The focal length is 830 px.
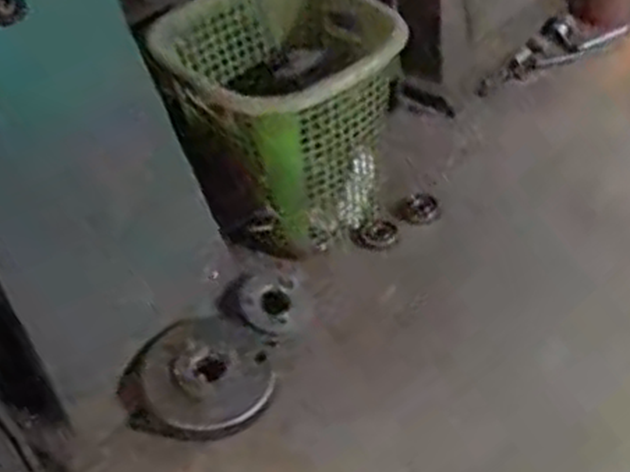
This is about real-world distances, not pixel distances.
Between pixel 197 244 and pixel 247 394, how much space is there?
0.607ft

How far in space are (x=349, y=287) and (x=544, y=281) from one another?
0.269m

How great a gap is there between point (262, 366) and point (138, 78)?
0.340 meters

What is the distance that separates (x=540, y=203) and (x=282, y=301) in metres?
0.378

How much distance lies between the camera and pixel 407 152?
1140mm

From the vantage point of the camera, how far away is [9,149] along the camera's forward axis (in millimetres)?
870

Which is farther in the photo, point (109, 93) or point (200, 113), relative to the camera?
point (200, 113)

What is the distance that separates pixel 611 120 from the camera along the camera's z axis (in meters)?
1.111

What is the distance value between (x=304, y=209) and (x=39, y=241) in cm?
31.1

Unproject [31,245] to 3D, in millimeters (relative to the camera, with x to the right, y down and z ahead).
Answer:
(-292, 14, 951)

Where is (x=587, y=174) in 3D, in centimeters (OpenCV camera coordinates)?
(37.7, -8.6, 112.2)

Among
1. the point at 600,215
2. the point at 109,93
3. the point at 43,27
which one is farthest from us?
the point at 600,215

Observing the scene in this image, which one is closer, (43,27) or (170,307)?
(43,27)

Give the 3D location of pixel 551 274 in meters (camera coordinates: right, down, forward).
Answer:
(0.321, 0.052, 1.103)

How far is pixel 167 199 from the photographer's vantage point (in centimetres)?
97.1

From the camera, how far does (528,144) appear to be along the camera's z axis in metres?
1.118

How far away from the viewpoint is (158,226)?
0.984 meters

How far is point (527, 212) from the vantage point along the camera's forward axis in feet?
3.678

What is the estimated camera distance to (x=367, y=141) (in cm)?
105.3

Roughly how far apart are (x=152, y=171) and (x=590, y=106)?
579 mm

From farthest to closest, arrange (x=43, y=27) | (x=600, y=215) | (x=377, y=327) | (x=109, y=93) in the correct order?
(x=600, y=215)
(x=377, y=327)
(x=109, y=93)
(x=43, y=27)

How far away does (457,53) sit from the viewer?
4.709ft

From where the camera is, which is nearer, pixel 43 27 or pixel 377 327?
pixel 43 27
